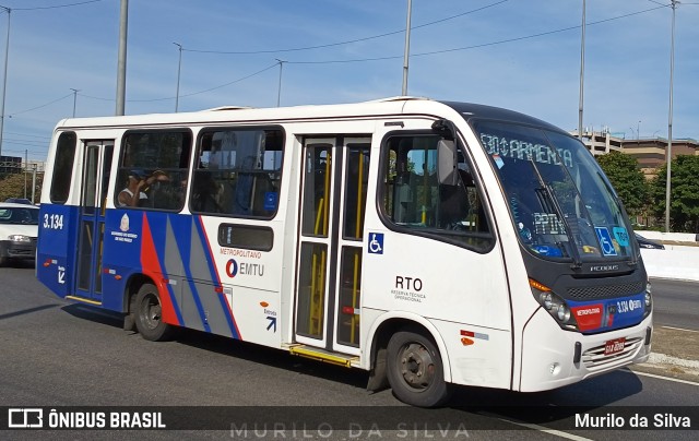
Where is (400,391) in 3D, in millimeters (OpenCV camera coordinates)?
(495, 1665, 6832)

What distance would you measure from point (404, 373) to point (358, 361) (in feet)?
1.67

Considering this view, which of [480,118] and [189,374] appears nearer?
[480,118]

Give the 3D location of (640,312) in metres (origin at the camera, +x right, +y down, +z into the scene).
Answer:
(2.80, 0.89, 6.74)

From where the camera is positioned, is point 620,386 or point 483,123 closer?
point 483,123

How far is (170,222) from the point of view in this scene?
9.16 m

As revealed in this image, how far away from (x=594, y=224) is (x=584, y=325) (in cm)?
109

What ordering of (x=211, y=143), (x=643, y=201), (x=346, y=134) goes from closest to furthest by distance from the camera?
(x=346, y=134) → (x=211, y=143) → (x=643, y=201)

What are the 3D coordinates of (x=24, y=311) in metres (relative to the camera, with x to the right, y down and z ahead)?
(-5.43, 1.52, 11.72)

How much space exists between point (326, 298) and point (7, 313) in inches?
262

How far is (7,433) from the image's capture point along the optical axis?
5723 millimetres

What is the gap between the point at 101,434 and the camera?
229 inches

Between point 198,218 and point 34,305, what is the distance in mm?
5404

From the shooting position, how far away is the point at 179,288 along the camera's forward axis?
29.5 feet

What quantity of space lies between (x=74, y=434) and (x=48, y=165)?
6602 millimetres

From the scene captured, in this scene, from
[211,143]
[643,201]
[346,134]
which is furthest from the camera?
[643,201]

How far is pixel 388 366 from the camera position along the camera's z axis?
6945 millimetres

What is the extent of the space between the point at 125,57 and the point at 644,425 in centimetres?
1445

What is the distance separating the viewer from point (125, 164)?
33.1ft

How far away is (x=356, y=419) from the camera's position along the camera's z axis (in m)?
6.34

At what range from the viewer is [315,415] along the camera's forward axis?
643 cm

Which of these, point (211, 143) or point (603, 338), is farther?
point (211, 143)

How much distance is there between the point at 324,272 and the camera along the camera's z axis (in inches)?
297
